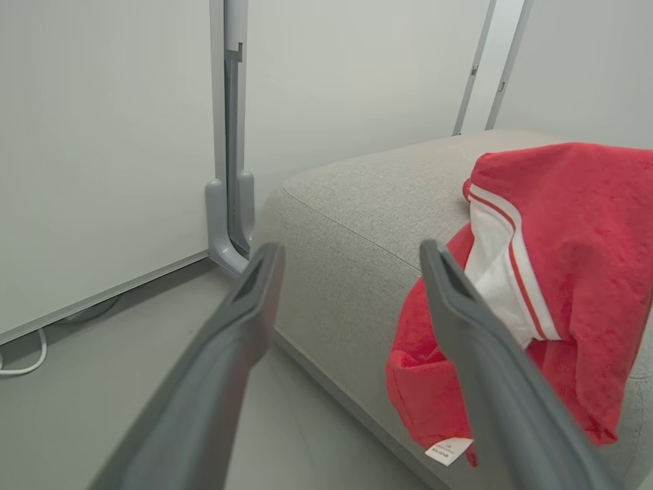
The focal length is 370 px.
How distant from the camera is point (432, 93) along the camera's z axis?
1180mm

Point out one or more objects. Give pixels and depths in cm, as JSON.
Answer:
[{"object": "seat", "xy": [349, 199], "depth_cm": 49.4}]

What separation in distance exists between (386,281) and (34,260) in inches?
21.29

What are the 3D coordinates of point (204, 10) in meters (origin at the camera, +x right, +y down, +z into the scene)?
(-0.203, -0.390, 0.597)

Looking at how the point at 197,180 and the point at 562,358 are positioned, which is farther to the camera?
the point at 197,180

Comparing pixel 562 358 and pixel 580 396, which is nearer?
pixel 580 396

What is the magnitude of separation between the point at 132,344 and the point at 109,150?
13.71 inches

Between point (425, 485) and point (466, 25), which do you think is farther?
point (466, 25)

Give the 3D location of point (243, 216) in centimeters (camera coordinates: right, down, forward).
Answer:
(-18.8, -6.7, 85.7)

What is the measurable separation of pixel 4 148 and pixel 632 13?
1.48 m

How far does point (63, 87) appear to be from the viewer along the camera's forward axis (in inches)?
20.13

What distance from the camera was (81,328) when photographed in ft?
2.36

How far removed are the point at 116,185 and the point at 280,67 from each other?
15.33 inches

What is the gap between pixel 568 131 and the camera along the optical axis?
1.14 metres

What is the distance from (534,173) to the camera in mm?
244

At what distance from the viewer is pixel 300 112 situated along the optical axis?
84.7 centimetres

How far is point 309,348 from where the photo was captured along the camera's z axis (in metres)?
0.54

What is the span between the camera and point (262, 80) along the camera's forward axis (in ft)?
2.42
